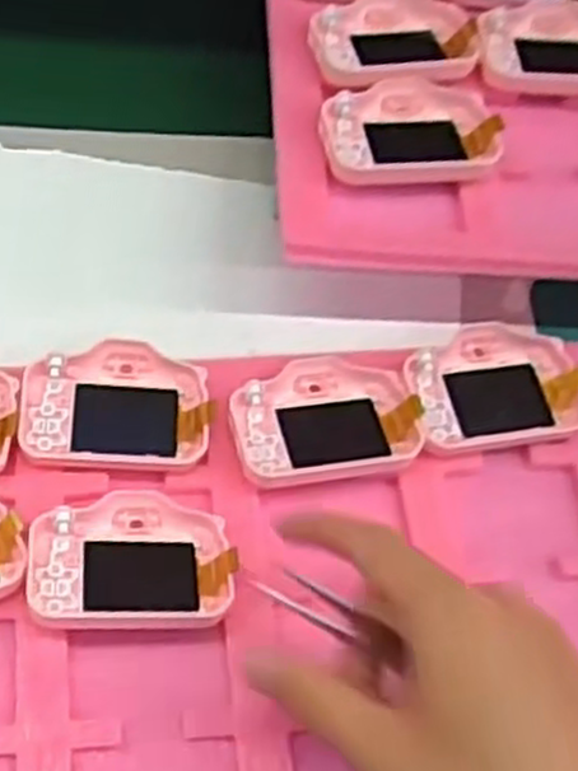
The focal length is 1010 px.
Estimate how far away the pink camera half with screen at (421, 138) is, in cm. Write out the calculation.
Edges: (318, 131), (503, 125)
Physical size ~ 9.2 cm
Apparent size = sqrt((503 - 318)**2 + (131 - 125)**2) = 185 px
Depth = focal length * physical size / apparent size = 1010 * 9.2 / 185 = 50.2 cm
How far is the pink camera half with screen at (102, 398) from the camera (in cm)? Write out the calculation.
Edges: (20, 399), (212, 409)
Physical size ~ 8.8 cm
Apparent size = sqrt((212 - 20)**2 + (409 - 399)**2) = 192 px
Depth = focal length * physical size / apparent size = 1010 * 8.8 / 192 = 46.3 cm
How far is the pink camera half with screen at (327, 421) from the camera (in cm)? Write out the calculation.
Edges: (233, 432), (419, 405)
Physical size ~ 8.8 cm
Apparent size = sqrt((419 - 233)**2 + (432 - 405)**2) = 188 px
Depth = focal length * physical size / apparent size = 1010 * 8.8 / 188 = 47.3 cm
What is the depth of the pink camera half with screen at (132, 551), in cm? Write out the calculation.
Edges: (28, 559), (237, 559)
Physical size ~ 8.9 cm
Apparent size = 237 - 28 = 209 px
Depth = focal length * physical size / apparent size = 1010 * 8.9 / 209 = 43.0 cm
